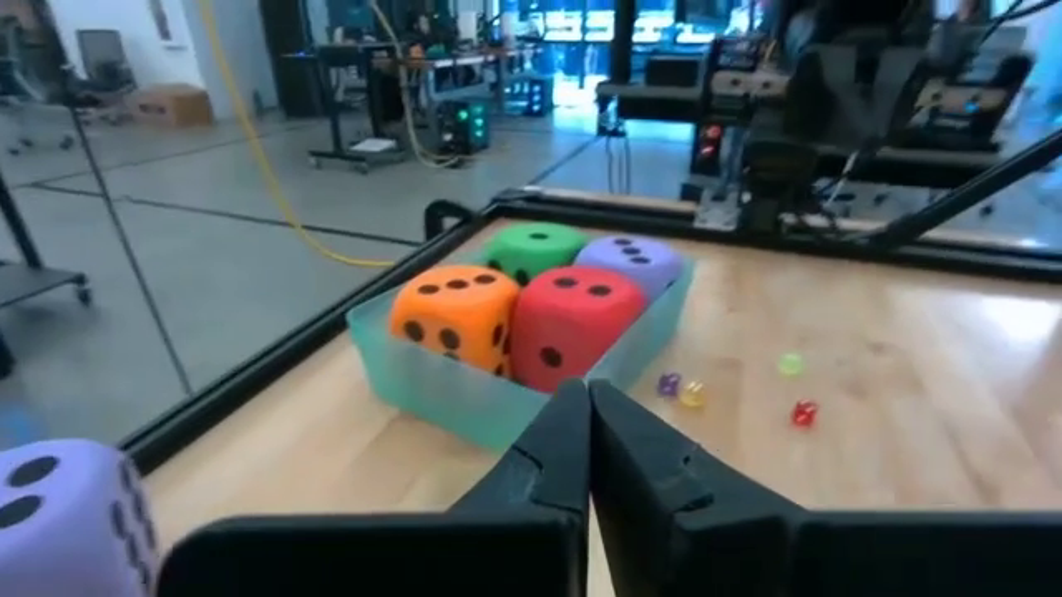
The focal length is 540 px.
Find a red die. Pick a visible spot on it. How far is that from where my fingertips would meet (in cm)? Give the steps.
Where the fingertips would meet: at (585, 398), depth ~ 11.0 cm
Red die: at (581, 304), depth ~ 36.3 cm
Forward = object depth - fingertip depth = 36.3 - 11.0 = 25.3 cm
Right of the fingertips ~ 2.1 cm
Down from the fingertips ~ -1.9 cm
Distance = sqrt(forward**2 + right**2 + down**2) = sqrt(25.3**2 + 2.1**2 + (-1.9)**2) = 25.5 cm
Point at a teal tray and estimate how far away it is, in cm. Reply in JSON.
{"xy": [473, 403], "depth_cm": 33.9}
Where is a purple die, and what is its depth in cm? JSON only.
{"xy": [636, 256], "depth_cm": 44.5}
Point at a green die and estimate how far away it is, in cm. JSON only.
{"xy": [533, 247], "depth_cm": 46.1}
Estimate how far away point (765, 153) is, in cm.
65.8
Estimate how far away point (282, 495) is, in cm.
32.3
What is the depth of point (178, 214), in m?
3.58
